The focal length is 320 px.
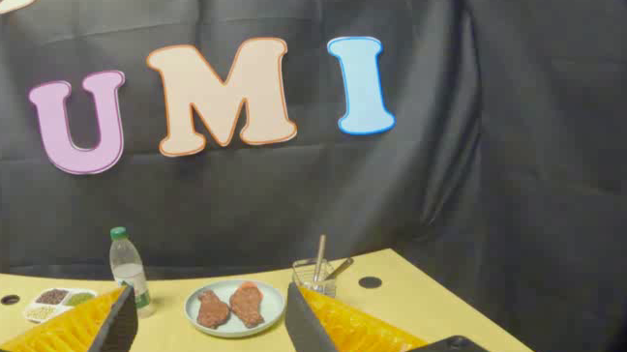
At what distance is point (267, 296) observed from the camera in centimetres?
65.7

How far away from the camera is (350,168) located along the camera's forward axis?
3.010 feet

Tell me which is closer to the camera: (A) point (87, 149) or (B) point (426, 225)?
(A) point (87, 149)

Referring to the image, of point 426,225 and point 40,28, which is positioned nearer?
point 40,28

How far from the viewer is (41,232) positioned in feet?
2.17

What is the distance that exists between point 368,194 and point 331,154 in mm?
179

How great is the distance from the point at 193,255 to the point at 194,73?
57.6 cm

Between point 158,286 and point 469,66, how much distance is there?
1.24 metres

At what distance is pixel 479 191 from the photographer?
41.43 inches

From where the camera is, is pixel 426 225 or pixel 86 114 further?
pixel 426 225

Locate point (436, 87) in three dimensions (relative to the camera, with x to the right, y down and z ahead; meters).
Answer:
(0.408, -0.305, 0.919)

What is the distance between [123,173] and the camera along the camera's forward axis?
72.4 cm

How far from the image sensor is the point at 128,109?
69.9 cm

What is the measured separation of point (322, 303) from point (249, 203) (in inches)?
28.99

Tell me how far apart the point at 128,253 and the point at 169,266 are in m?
0.32

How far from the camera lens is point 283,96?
816mm

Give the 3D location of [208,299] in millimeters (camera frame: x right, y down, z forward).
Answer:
(-212, 313, 618)

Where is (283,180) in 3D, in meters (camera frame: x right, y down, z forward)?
(-0.082, 0.014, 0.860)

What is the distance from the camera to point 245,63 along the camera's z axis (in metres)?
0.77

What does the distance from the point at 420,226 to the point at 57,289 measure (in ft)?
3.58

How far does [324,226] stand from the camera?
36.29 inches
